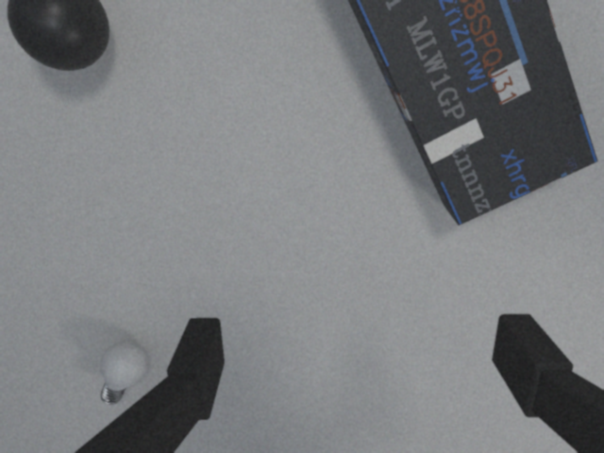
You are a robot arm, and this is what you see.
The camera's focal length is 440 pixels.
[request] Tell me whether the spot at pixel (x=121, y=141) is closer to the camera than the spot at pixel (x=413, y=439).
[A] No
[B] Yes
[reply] B
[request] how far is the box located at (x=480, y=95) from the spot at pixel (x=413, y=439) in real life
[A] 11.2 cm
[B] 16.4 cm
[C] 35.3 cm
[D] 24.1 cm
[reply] D
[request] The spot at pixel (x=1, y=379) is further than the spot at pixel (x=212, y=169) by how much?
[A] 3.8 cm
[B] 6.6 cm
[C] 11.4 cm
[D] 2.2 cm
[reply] B
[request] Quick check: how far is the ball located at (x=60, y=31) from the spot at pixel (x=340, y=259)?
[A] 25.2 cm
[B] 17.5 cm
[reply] B
